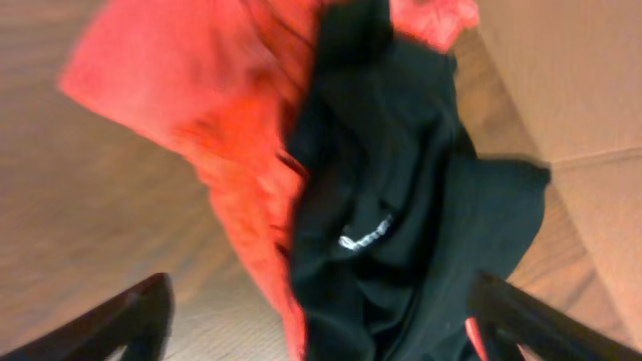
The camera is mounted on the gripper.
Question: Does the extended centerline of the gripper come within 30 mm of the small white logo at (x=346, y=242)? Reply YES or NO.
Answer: NO

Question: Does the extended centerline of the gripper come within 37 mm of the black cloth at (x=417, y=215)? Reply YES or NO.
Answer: NO

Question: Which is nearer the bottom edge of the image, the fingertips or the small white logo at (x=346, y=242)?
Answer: the fingertips

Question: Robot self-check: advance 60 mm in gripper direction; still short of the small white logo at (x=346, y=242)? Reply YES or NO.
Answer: YES

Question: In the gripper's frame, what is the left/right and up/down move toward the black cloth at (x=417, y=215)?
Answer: right 62 mm, down 35 mm

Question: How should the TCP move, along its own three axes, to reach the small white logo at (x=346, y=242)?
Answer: right 17 mm, down 47 mm, forward 94 mm

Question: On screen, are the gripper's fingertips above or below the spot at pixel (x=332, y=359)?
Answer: above

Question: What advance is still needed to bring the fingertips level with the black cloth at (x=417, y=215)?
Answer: 106 mm

